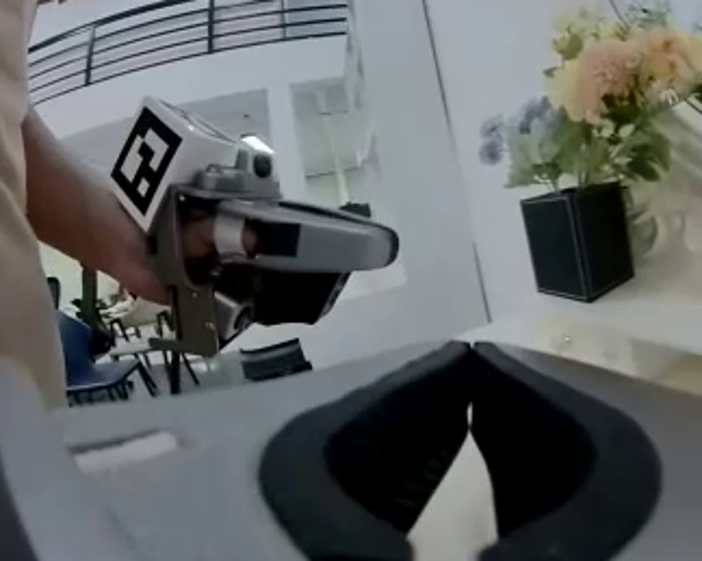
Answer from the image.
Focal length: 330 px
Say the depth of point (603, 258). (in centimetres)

28.2

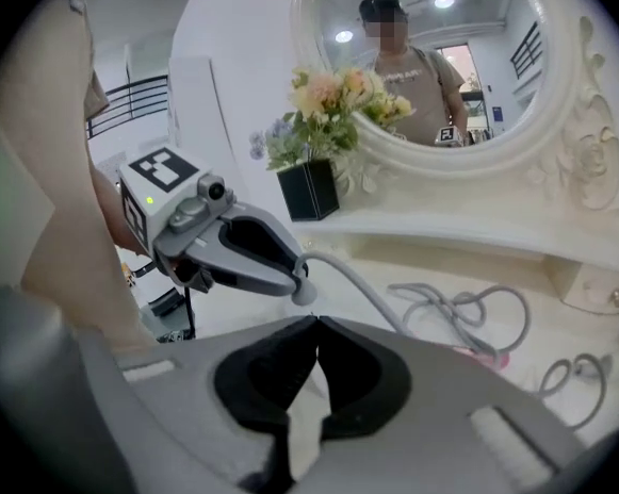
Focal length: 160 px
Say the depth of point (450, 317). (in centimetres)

15.0

